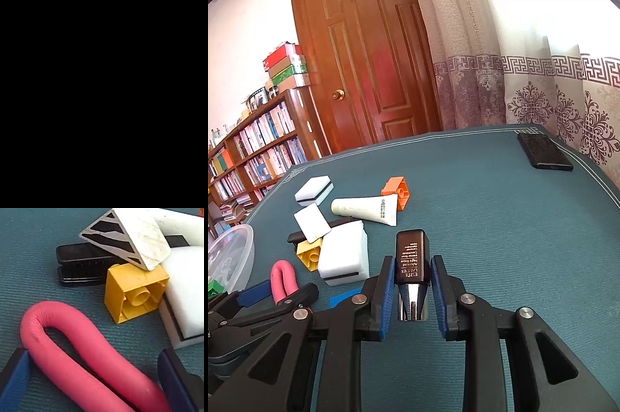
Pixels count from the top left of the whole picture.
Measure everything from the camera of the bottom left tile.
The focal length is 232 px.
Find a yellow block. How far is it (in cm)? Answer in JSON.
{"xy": [134, 291], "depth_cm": 13.0}
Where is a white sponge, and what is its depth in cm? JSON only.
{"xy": [202, 295], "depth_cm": 12.3}
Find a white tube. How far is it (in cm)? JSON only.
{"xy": [196, 231], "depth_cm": 17.6}
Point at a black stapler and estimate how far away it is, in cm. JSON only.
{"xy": [87, 263], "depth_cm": 14.2}
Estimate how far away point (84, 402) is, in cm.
9.8
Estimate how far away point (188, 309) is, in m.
0.12
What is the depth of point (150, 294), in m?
0.14
